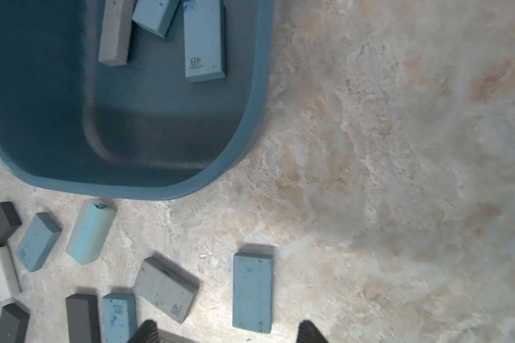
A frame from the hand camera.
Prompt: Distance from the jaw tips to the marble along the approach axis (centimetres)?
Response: 6.4

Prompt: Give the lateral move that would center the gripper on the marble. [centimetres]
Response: right: 9.1

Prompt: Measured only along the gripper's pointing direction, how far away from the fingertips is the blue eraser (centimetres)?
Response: 5.4

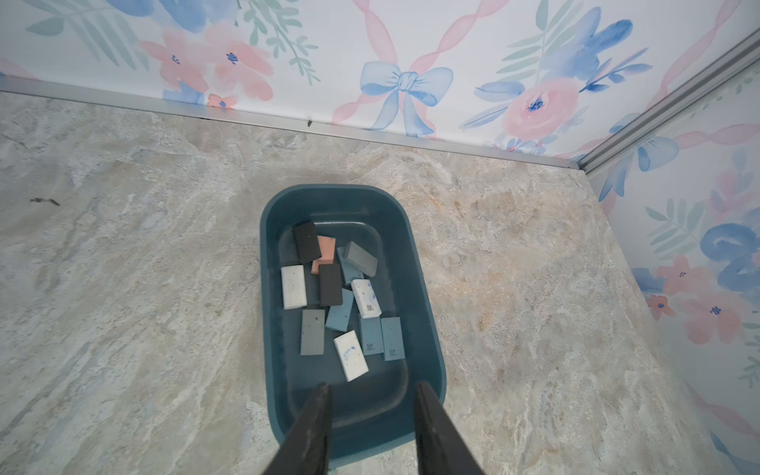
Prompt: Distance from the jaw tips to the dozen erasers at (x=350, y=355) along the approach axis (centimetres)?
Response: 14.4

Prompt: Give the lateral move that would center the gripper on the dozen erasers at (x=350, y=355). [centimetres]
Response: left: 2.7

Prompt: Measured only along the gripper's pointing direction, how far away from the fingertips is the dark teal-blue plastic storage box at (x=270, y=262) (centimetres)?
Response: 16.6

